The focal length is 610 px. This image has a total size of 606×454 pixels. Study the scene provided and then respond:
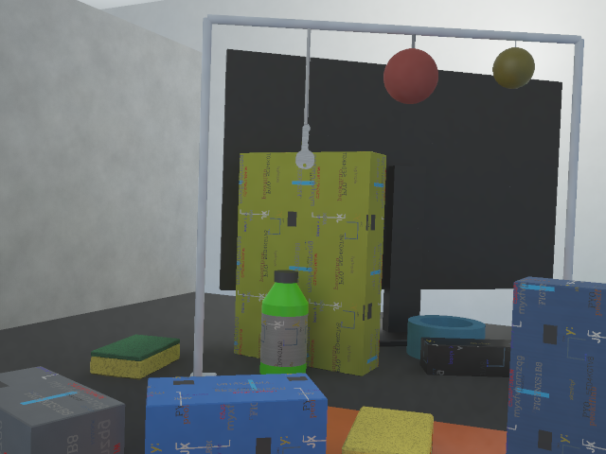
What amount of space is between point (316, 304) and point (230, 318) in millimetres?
364

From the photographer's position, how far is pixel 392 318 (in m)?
0.984

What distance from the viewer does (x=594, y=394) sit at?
344 mm

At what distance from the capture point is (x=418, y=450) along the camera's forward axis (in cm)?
45.7

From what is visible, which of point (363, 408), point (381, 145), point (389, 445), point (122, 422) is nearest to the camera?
point (122, 422)

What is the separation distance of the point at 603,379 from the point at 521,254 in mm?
761

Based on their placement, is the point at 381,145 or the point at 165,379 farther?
the point at 381,145

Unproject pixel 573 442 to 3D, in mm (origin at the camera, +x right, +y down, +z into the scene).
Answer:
(156, 124, 350)

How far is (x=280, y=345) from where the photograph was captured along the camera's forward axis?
28.91 inches

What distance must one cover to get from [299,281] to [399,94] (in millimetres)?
290

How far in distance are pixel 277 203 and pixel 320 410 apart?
1.345 ft

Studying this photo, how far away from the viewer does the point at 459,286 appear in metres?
1.042

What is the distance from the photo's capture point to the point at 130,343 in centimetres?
77.2

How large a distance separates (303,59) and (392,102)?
163mm

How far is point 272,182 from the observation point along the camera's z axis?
2.677ft

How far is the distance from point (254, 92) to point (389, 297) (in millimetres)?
390

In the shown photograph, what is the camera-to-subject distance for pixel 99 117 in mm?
1123

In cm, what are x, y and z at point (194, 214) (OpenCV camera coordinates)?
(-25.1, -3.0, 140.8)

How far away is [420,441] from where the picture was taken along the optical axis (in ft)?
1.561

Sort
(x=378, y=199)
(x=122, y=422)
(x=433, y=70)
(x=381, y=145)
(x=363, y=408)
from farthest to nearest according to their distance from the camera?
(x=381, y=145), (x=378, y=199), (x=433, y=70), (x=363, y=408), (x=122, y=422)

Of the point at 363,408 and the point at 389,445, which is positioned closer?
the point at 389,445

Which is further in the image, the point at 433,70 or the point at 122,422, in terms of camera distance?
the point at 433,70

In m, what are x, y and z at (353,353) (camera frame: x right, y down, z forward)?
(0.064, 0.159, 0.763)
